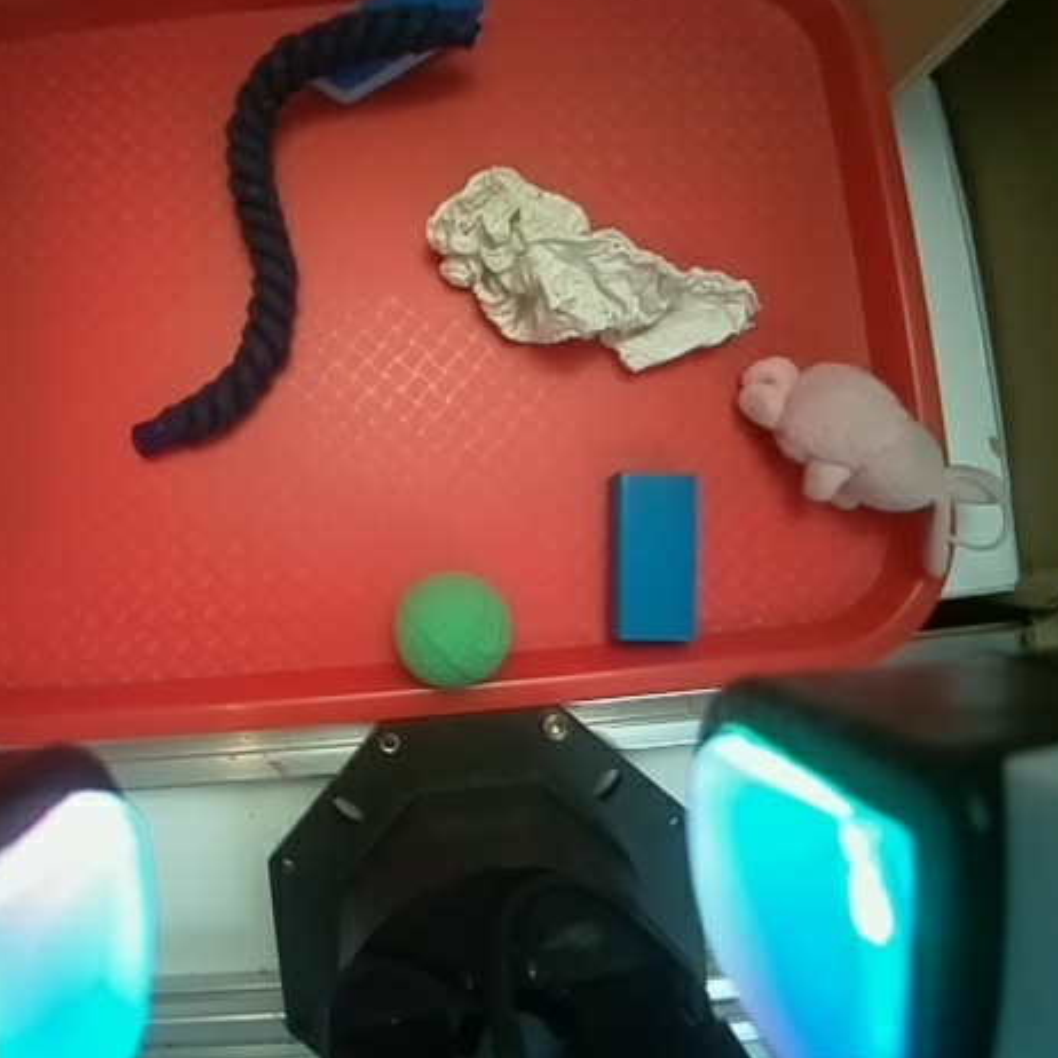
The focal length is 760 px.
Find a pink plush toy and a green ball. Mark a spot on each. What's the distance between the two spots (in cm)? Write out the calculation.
Pink plush toy: at (855, 438), depth: about 25.2 cm
Green ball: at (454, 626), depth: about 24.8 cm
Gap across the image: about 15.0 cm
Depth gap = 25.2 - 24.8 = 0.4 cm
Straight-line distance = sqrt(gap across the image^2 + depth gap^2) = sqrt(15.0^2 + 0.4^2) = 15.0 cm
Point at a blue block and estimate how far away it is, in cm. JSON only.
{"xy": [653, 559], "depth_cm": 26.9}
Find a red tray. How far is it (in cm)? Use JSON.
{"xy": [30, 582], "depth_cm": 27.6}
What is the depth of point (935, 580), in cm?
26.5
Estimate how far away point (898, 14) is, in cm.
26.5
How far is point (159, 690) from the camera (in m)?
0.271
